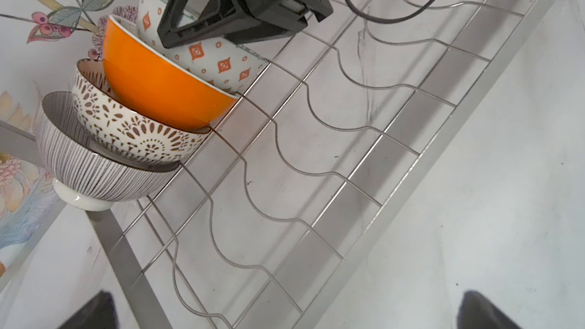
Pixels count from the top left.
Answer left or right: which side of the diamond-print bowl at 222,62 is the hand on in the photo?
Right.
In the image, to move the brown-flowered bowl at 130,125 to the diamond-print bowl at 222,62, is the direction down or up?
Up.
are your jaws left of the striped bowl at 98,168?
Nope.
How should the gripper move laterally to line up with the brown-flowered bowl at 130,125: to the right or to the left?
Left.
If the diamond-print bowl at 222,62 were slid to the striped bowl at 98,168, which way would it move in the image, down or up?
Down.
